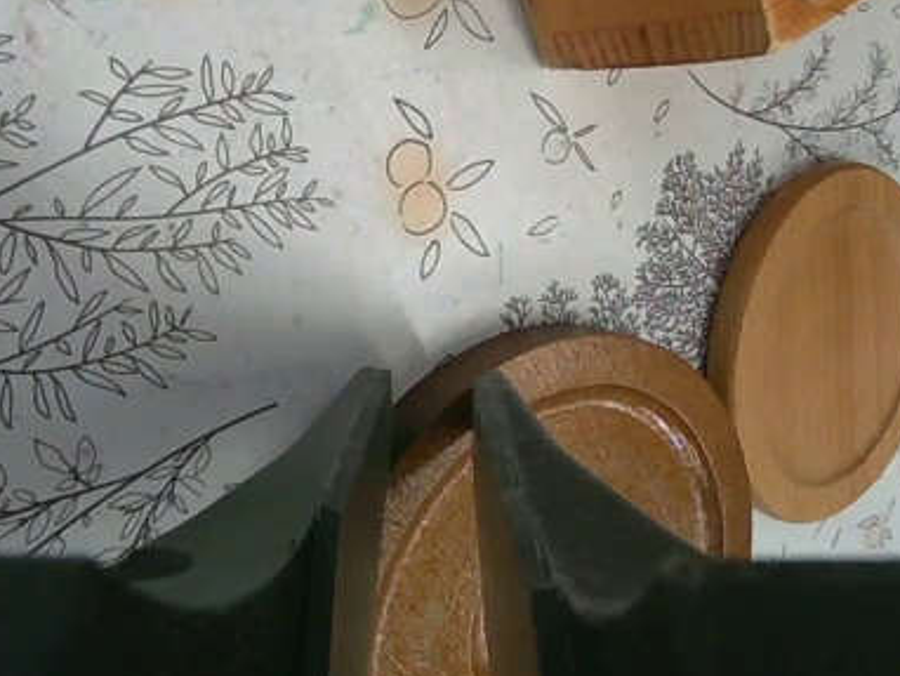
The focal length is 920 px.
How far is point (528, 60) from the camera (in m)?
0.164
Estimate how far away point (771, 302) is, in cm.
20.4
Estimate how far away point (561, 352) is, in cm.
16.0
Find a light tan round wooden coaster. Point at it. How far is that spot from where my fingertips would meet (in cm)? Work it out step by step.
Where the fingertips would meet: at (426, 384), depth ~ 14.9 cm
Light tan round wooden coaster: at (823, 333), depth ~ 22.0 cm
Ahead = object depth - fingertip depth = 22.0 - 14.9 = 7.1 cm
Right of the fingertips ~ 9.4 cm
Down from the fingertips ~ -0.3 cm
Straight-line distance = sqrt(ahead**2 + right**2 + down**2) = sqrt(7.1**2 + 9.4**2 + (-0.3)**2) = 11.8 cm
